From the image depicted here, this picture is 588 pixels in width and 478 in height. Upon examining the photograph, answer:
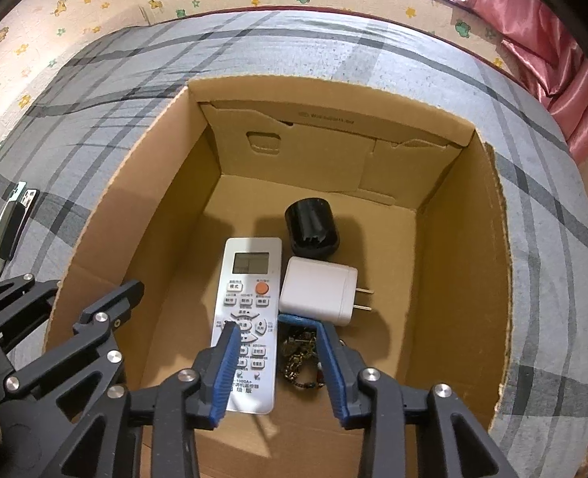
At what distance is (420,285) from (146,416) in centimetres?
20.7

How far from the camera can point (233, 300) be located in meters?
0.170

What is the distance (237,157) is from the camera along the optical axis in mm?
224

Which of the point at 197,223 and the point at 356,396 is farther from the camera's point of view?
the point at 197,223

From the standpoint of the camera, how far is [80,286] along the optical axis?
0.097m

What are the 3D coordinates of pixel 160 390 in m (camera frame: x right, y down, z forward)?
(-0.043, 0.048, 0.059)

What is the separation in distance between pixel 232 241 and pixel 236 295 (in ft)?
0.159

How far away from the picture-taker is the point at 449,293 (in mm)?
137

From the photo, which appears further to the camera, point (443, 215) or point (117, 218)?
point (443, 215)

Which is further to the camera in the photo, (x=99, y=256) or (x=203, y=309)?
(x=203, y=309)

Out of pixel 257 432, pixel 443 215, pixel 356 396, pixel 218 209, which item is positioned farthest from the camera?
pixel 218 209

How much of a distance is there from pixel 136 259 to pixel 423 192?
23.5cm

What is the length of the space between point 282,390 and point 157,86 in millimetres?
544

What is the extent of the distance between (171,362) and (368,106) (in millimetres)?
245

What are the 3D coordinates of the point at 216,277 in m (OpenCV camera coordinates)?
(-0.065, 0.032, 0.199)

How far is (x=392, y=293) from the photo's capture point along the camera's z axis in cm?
18.9

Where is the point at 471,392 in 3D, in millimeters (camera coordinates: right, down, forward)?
(88, 69, 77)

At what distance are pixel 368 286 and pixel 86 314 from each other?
0.648ft

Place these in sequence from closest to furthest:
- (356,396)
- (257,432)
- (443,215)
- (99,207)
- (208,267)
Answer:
(356,396), (99,207), (257,432), (443,215), (208,267)

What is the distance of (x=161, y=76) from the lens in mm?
394

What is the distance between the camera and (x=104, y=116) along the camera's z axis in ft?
1.137

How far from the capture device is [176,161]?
0.159 metres

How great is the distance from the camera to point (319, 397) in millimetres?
155
